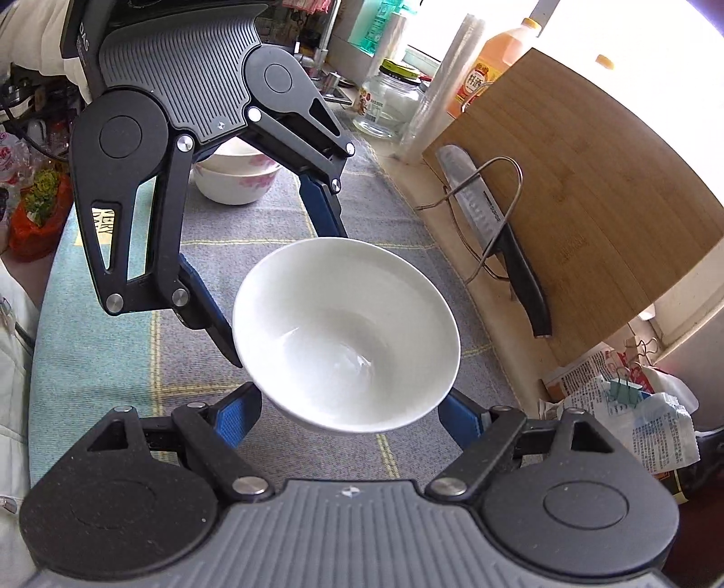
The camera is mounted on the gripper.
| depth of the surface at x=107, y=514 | 0.04 metres |
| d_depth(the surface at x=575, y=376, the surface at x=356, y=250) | 0.13 metres |
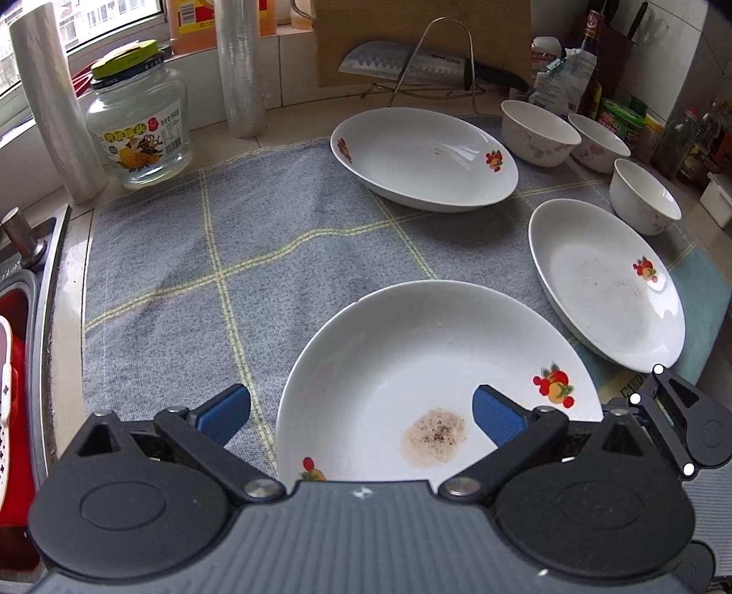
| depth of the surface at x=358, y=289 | 0.23 metres |
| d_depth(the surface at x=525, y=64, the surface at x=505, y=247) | 0.12 metres |
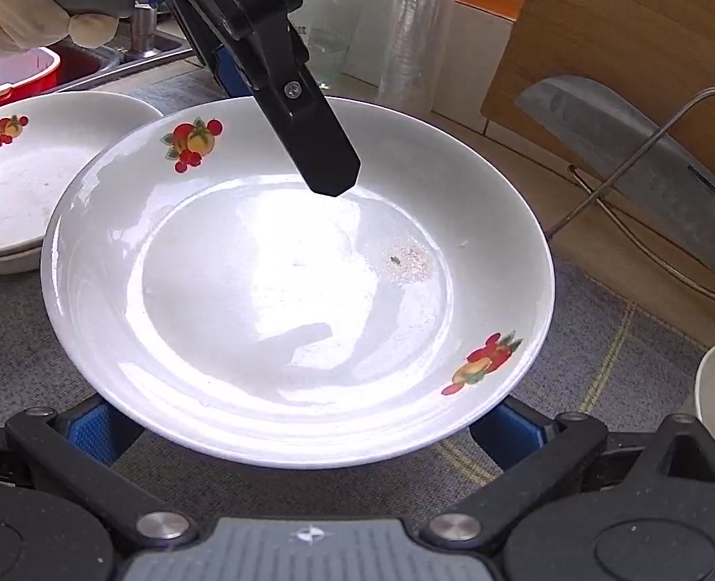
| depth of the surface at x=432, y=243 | 0.19 metres |
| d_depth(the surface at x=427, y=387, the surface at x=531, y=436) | 0.04 metres |
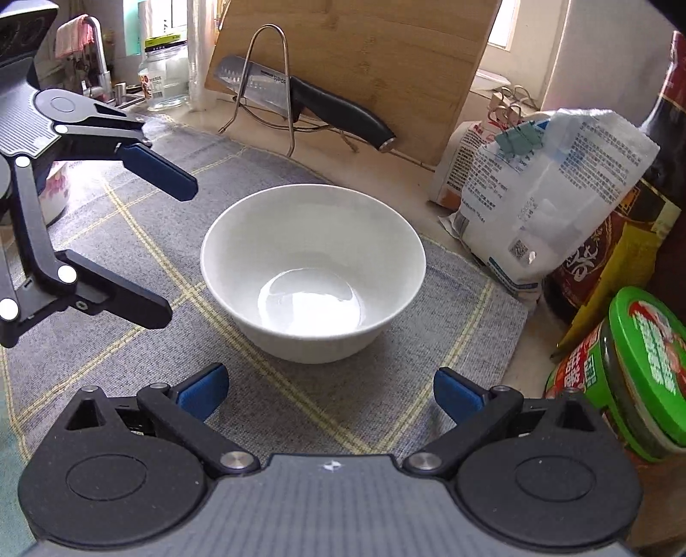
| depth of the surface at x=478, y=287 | 0.20 metres |
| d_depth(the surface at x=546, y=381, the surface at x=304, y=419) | 0.02 metres |
